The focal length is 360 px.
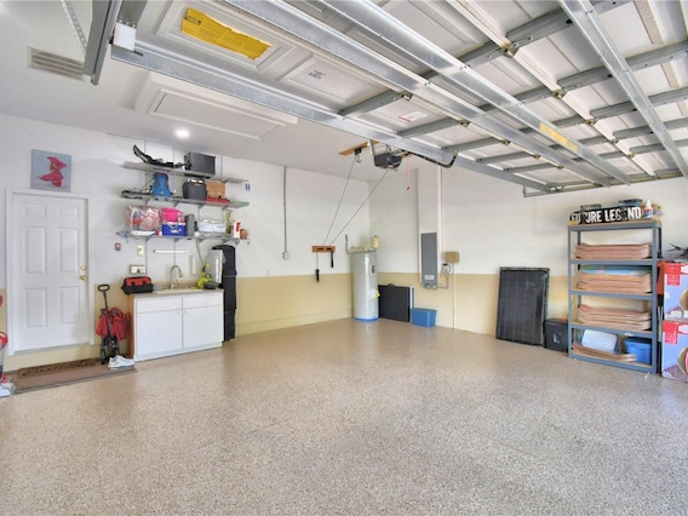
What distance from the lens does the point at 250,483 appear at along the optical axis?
2.14 m

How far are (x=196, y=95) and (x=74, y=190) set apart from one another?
2.58 metres

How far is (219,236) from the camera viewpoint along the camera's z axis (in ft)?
18.7

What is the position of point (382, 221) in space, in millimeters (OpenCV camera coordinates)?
(849, -829, 8033)

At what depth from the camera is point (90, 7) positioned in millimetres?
2407

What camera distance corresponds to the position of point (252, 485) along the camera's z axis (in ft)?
6.98

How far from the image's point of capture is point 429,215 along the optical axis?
6.96m

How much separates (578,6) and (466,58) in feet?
1.82

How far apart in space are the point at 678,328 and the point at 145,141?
7147mm

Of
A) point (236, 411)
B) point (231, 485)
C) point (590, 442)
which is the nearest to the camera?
point (231, 485)

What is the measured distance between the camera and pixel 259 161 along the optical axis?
21.1 ft

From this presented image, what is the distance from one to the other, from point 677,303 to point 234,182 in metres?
6.19

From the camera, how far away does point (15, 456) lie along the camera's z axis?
247cm

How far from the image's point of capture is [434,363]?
4.51m

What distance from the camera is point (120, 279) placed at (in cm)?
505

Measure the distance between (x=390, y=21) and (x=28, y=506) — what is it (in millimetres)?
3136

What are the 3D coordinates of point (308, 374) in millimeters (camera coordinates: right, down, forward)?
(-417, 1351, 4128)

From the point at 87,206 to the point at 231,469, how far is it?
14.0ft

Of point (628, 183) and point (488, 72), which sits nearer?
point (488, 72)

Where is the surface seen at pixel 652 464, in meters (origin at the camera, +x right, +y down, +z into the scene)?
(1.99, 1.33, 2.33)

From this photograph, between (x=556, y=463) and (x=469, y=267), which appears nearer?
(x=556, y=463)

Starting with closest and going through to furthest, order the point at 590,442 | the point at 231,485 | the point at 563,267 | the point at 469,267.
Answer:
1. the point at 231,485
2. the point at 590,442
3. the point at 563,267
4. the point at 469,267

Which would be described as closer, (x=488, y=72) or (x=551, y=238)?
(x=488, y=72)
